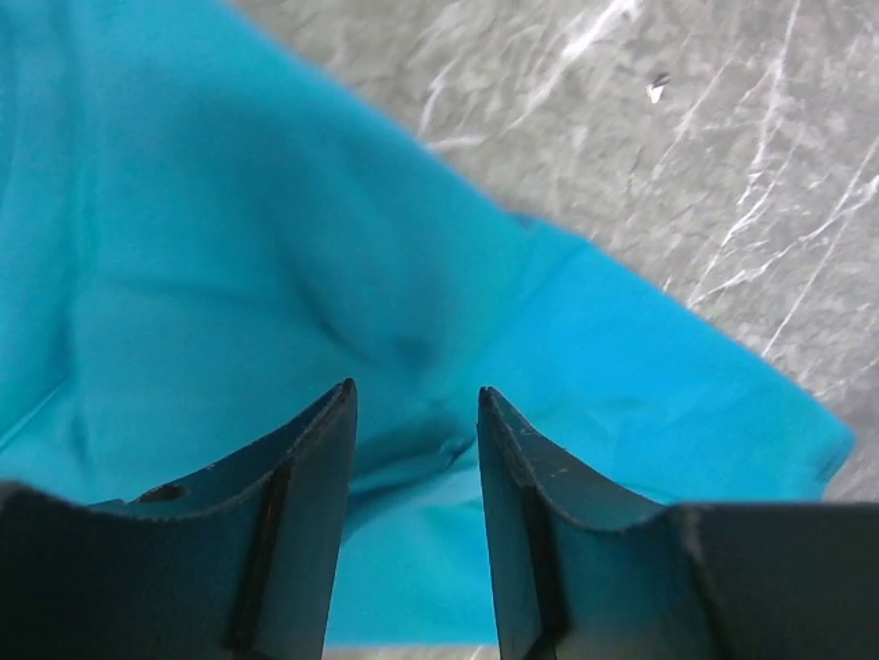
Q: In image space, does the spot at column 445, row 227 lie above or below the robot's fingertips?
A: The spot at column 445, row 227 appears above the robot's fingertips in the frame.
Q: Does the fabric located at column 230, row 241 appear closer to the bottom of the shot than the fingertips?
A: No.
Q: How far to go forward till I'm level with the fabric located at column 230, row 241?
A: That'd be 3.0cm.
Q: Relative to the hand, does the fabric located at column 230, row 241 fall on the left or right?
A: I'm going with left.
